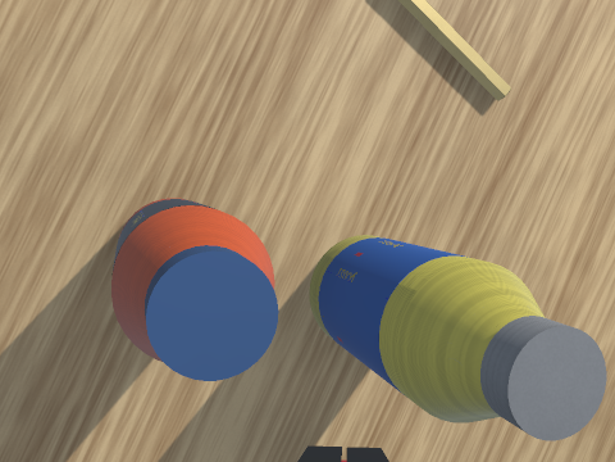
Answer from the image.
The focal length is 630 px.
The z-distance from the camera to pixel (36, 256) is 25.6 cm.
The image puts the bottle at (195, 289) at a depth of 14.3 cm.
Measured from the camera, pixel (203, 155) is 27.1 cm away.
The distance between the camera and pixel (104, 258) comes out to 26.4 cm.
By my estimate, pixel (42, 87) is 25.2 cm from the camera.
